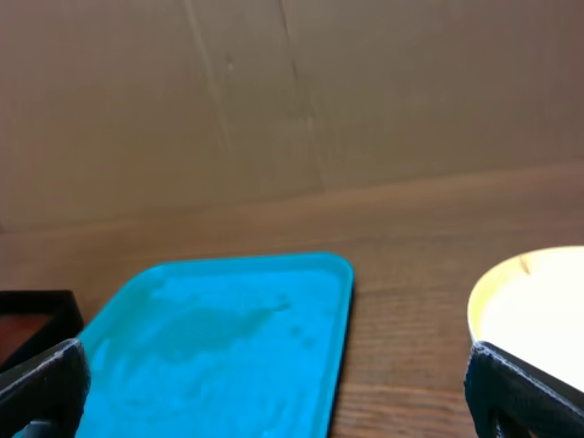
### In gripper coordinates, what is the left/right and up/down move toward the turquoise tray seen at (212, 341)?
It's 6.4 centimetres left and 20.5 centimetres down in the gripper's frame.

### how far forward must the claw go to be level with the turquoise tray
Roughly 23.5 centimetres.

